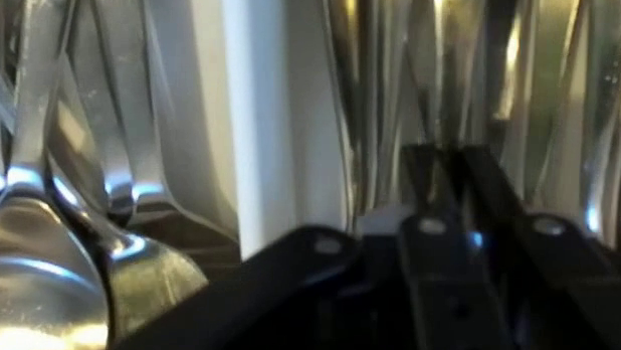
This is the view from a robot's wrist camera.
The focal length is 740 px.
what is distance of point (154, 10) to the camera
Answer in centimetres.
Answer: 19.1
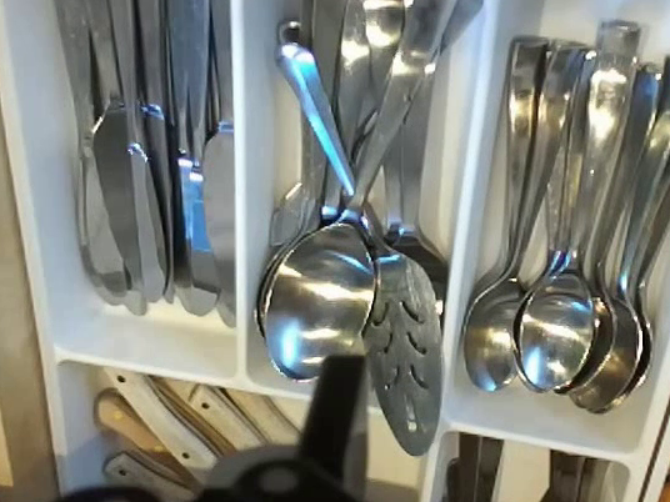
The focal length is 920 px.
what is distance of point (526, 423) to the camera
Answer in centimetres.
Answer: 51.4
